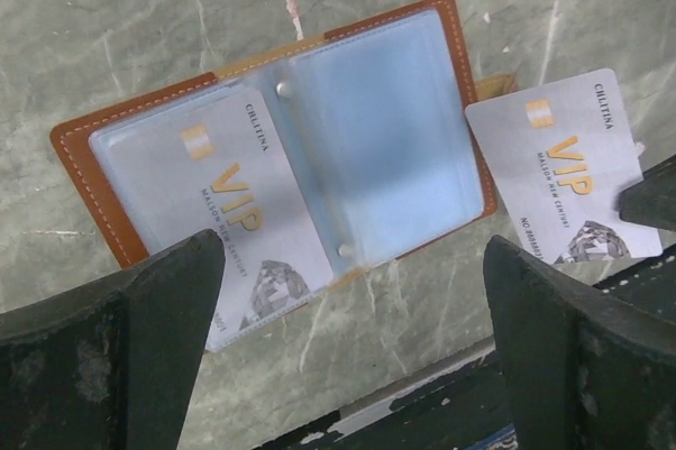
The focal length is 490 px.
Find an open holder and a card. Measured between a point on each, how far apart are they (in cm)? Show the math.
Open holder: at (391, 113), depth ≈ 19.5 cm
Card: at (222, 203), depth ≈ 17.8 cm
Offset in the image plane ≈ 7.2 cm
Depth offset = 19.5 − 17.8 = 1.7 cm
Total distance = √(offset in the image plane² + depth offset²) = √(7.2² + 1.7²) = 7.4 cm
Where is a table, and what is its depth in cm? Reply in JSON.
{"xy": [65, 1], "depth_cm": 15.5}
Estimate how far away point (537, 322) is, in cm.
10.0
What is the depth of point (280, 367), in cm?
22.0
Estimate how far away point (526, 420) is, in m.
0.107
